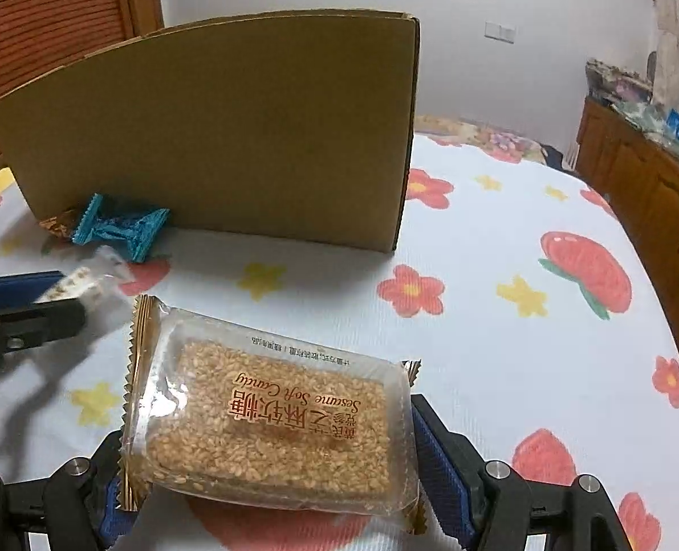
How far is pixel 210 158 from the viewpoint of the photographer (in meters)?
0.17

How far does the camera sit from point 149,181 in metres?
0.18

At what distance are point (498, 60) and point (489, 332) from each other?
205.8 centimetres

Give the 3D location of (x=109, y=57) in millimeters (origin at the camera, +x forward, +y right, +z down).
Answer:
(123, -108, -114)

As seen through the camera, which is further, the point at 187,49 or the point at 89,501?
the point at 187,49

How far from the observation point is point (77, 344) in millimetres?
141

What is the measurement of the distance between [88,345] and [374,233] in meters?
0.16

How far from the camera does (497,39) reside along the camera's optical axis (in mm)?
1475

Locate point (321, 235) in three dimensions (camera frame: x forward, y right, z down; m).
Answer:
(0.195, -0.010, -0.022)

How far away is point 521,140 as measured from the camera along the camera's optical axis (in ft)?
3.85

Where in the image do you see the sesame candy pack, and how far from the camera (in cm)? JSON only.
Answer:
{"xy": [267, 410], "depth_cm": 8.5}

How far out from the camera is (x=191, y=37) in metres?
0.12

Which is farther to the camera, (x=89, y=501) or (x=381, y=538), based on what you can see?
(x=381, y=538)

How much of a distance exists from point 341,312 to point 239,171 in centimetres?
8.9

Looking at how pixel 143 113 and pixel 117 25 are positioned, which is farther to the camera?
pixel 117 25

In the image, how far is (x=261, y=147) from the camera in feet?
0.52

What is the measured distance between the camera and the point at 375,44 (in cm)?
11.6

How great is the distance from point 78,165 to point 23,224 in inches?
5.23
